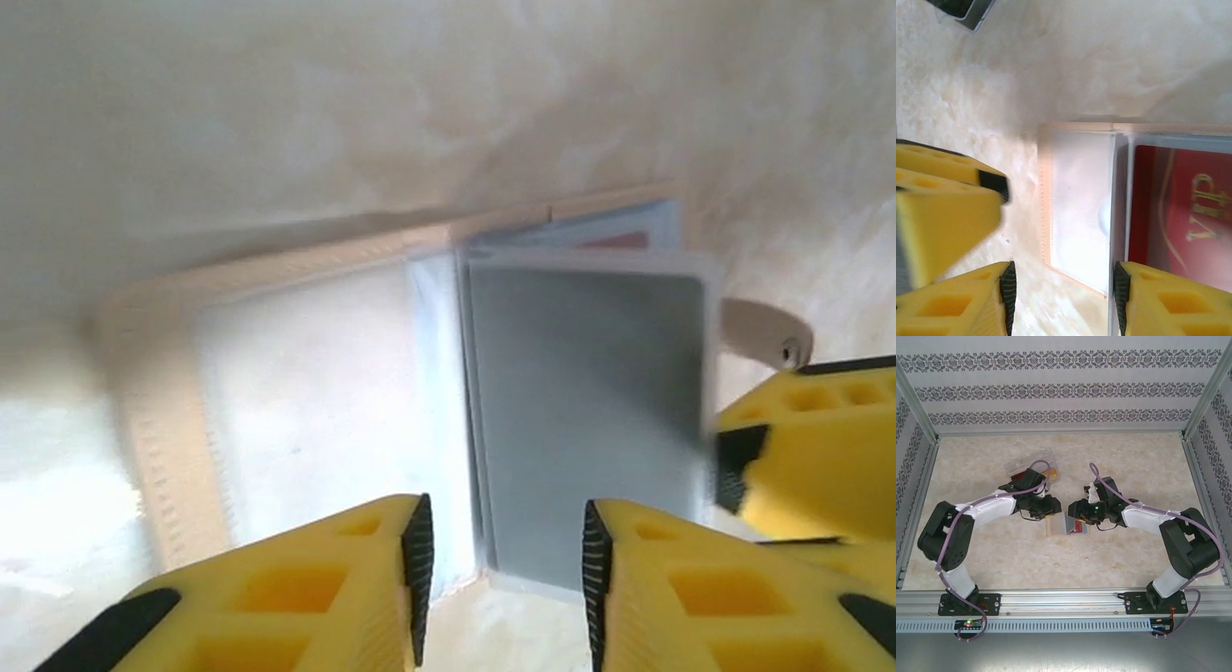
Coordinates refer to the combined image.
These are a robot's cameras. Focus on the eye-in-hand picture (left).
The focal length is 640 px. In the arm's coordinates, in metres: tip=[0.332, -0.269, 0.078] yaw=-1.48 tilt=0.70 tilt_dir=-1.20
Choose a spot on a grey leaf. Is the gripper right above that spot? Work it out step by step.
Grey leaf: pixel (587, 405)
Spot straight below the gripper: (334, 392)
Offset right in the picture ≈ 0.048 m
Offset up in the picture ≈ -0.005 m
Picture right, in the arm's axes = (cos(yaw), sin(yaw)) = (cos(-1.48), sin(-1.48)) = (0.091, -0.996)
Picture up, in the arm's axes = (-sin(yaw), cos(yaw)) = (0.996, 0.091)
Move = offset right * picture right + offset up * picture up = 0.048 * (0.091, -0.996) + (-0.005) * (0.996, 0.091) = (-0.001, -0.048) m
New position = tip + move = (0.332, -0.269) + (-0.001, -0.048) = (0.331, -0.317) m
Length of the move = sqrt((-0.001)^2 + (-0.048)^2) = 0.048 m
Lined up (within 0.02 m)? 0.048 >= 0.02, so no
